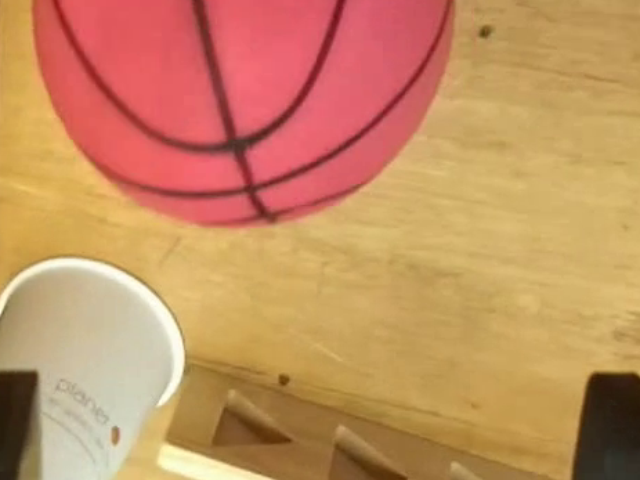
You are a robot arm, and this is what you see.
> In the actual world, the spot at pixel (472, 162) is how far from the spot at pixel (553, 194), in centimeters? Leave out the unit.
3.0
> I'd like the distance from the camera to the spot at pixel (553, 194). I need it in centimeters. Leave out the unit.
37.8
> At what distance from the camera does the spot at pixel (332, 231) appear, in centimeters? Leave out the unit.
39.7
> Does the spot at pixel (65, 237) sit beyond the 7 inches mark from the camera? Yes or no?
yes
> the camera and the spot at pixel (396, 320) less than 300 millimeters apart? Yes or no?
no
